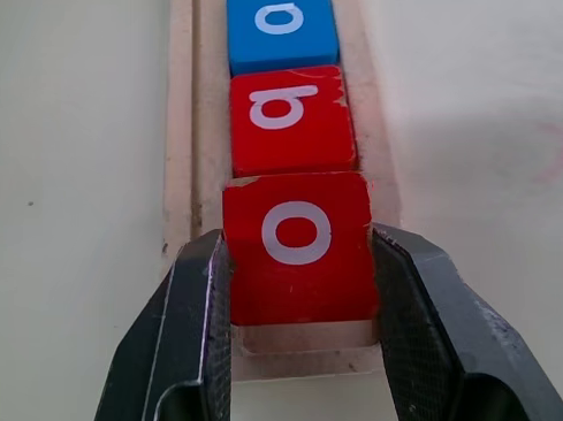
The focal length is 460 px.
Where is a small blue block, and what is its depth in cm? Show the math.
Position in the image: (280, 22)
Endpoints: (228, 31), (333, 19)
Size in pixels = √((333 - 228)² + (31 - 19)²) = 106 px
True size ≈ 3.1 cm
Distance from the camera = focal length · true size / size in pixels = 460 · 3.1 / 106 = 13.5 cm
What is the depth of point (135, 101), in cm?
13.9
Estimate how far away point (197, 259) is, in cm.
8.3
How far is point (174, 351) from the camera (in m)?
0.06
